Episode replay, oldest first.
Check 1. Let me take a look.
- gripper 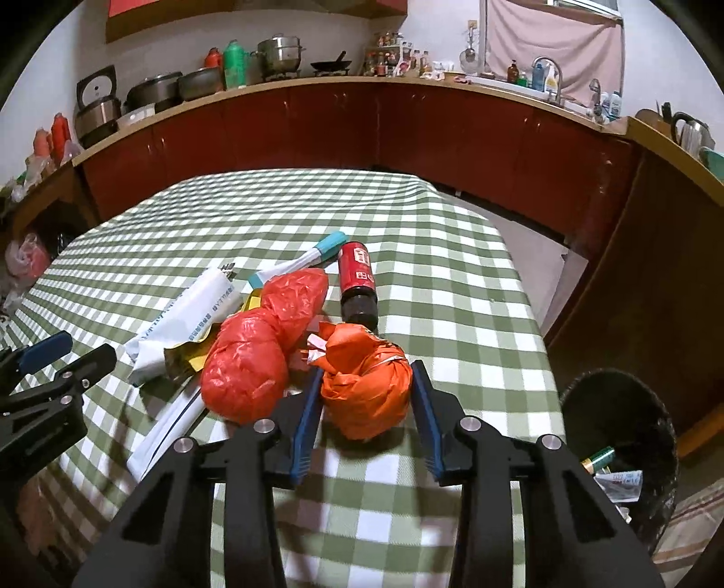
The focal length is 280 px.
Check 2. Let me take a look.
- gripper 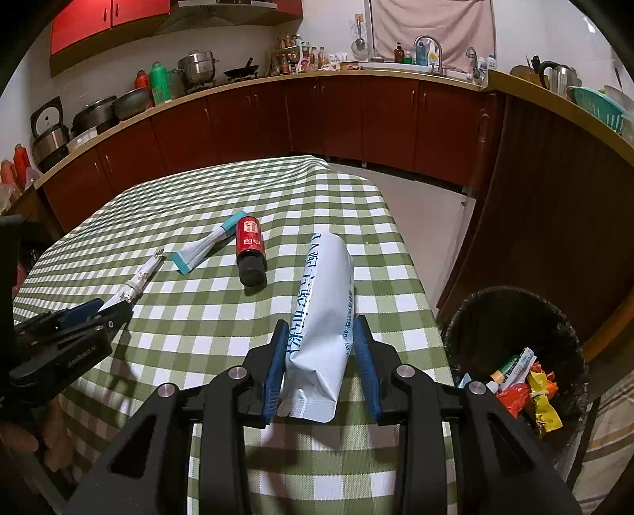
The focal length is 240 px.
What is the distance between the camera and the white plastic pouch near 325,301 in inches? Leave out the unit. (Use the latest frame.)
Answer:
4
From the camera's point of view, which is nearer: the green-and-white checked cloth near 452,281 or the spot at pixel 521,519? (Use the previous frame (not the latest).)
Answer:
spot at pixel 521,519
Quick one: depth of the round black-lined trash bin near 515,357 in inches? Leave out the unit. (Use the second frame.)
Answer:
9
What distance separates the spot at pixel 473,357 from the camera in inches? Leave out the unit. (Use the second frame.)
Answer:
10
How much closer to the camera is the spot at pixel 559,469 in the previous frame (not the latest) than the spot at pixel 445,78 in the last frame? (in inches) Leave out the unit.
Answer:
36
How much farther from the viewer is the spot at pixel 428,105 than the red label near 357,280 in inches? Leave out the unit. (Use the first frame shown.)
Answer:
46
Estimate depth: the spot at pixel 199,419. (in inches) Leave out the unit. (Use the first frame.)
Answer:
5
